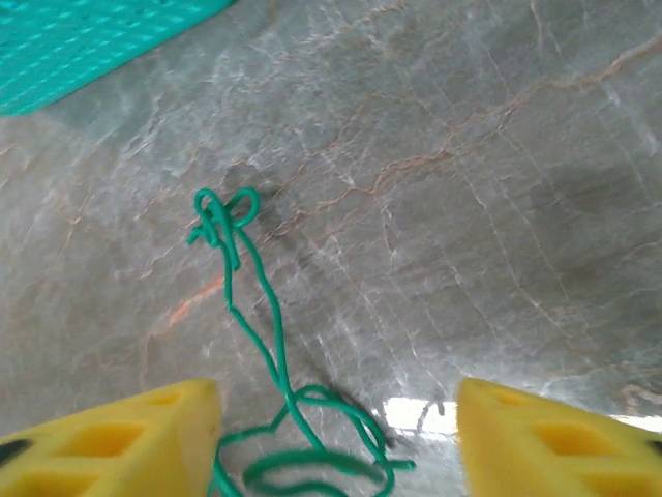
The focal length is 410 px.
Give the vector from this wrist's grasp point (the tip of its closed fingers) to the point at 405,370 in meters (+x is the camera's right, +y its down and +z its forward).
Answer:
(0.025, 0.010, 0.052)

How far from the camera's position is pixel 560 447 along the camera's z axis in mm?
73

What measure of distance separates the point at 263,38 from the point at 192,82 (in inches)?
1.72

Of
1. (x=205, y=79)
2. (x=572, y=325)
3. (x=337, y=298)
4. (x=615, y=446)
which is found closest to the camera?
(x=615, y=446)

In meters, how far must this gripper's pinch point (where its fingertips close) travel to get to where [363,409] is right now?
0.07

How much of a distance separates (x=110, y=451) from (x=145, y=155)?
17.0 centimetres

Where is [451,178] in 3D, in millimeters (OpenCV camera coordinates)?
(38, -22, 131)

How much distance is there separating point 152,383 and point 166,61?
16.8 centimetres

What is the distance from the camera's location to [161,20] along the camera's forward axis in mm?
162

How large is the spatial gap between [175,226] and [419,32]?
0.462 ft

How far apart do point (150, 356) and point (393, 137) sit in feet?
0.57

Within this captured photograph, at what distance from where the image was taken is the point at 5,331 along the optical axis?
31.0 cm

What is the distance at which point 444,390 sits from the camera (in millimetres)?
139

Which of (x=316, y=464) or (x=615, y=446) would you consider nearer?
(x=615, y=446)

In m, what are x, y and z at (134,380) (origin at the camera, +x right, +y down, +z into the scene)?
(-0.115, 0.077, 0.230)

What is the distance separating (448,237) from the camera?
0.438 ft

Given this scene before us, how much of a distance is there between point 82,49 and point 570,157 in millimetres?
192

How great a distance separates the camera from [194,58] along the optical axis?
0.605 ft

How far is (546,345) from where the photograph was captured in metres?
0.12

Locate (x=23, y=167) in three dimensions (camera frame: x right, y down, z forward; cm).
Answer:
(-21.4, -5.4, 27.5)

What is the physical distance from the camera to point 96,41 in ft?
0.55

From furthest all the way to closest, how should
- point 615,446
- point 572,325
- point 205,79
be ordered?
1. point 205,79
2. point 572,325
3. point 615,446

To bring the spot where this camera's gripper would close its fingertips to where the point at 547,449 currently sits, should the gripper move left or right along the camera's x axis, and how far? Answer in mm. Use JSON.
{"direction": "right", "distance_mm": 32}

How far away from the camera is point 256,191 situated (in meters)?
0.17

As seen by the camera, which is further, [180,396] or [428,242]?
[428,242]

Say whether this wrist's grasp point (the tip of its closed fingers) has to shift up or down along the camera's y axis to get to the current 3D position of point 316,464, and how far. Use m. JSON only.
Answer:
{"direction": "down", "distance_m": 0.057}
